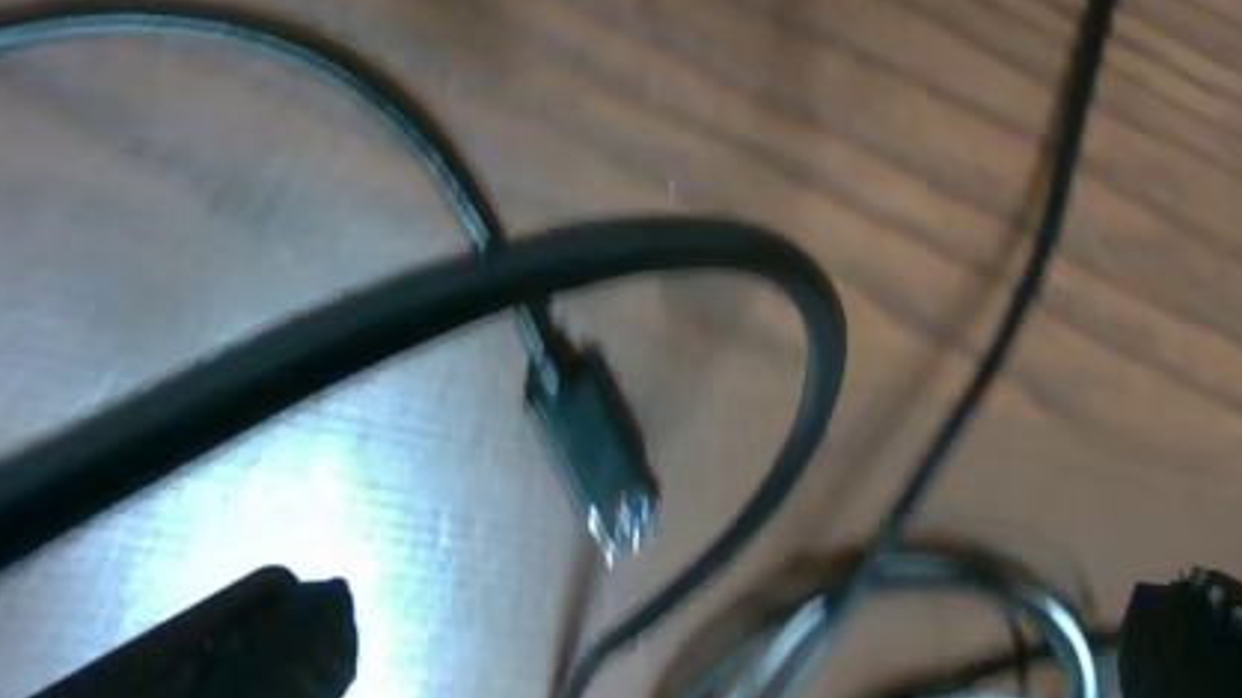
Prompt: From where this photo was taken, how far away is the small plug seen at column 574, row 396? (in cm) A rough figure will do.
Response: 19 cm

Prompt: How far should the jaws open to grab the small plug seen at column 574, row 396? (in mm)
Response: 17 mm

